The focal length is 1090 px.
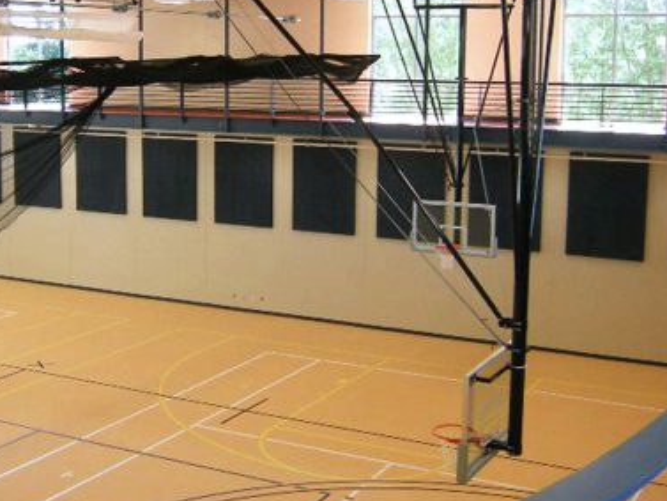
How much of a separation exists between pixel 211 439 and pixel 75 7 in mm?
12609

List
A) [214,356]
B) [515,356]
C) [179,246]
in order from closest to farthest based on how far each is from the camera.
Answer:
1. [515,356]
2. [214,356]
3. [179,246]

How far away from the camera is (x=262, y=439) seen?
48.5ft

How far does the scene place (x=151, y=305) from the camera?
22698 mm

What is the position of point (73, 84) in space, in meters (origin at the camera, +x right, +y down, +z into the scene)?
(-3.52, -2.25, 14.47)

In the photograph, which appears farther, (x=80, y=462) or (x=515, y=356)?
(x=80, y=462)

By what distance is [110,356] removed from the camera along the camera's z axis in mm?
18743

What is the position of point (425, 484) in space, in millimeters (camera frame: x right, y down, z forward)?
(1078, 2784, 13388)

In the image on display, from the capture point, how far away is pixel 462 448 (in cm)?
1104

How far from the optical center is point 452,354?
19283mm

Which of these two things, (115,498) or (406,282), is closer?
(115,498)

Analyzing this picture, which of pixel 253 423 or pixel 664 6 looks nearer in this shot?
pixel 253 423

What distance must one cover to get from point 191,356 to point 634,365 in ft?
24.3

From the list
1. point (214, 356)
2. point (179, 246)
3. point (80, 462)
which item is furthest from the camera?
point (179, 246)

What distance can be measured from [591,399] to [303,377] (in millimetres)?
4389

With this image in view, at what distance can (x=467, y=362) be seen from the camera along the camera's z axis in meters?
18.9

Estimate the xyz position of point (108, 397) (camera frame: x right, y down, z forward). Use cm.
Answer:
(-342, 224, 1646)

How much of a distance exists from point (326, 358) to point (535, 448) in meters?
5.00

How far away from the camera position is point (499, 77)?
2496 cm

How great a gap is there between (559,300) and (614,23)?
833cm

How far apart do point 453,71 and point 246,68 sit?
39.3ft

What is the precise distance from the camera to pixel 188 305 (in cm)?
2267

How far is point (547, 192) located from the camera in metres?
19.5
